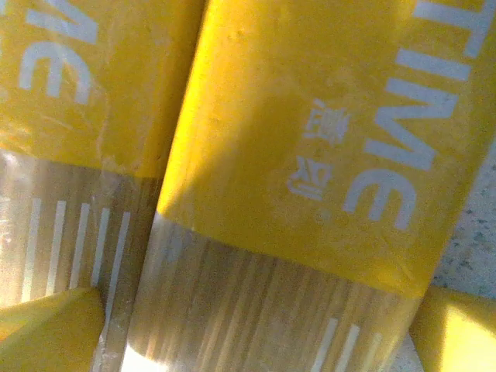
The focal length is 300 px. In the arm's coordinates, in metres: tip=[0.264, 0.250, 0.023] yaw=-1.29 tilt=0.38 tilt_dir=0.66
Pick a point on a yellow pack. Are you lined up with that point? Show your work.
Yellow pack: pixel (335, 132)
Going straight down, the gripper lands at: (253, 301)
Offset right in the picture ≈ 0.021 m
Offset up in the picture ≈ 0.050 m
Picture right, in the arm's axes = (cos(yaw), sin(yaw)) = (cos(-1.29), sin(-1.29)) = (0.277, -0.961)
Picture up, in the arm's axes = (-sin(yaw), cos(yaw)) = (0.961, 0.277)
Move = offset right · picture right + offset up · picture up = 0.021 · (0.277, -0.961) + 0.050 · (0.961, 0.277) = (0.054, -0.006) m
New position = tip + move = (0.264, 0.250) + (0.054, -0.006) = (0.318, 0.244) m
Length of the move = √(0.054² + (-0.006)²) = 0.054 m
Lined up (within 0.02 m)? 0.054 ≥ 0.02, so no
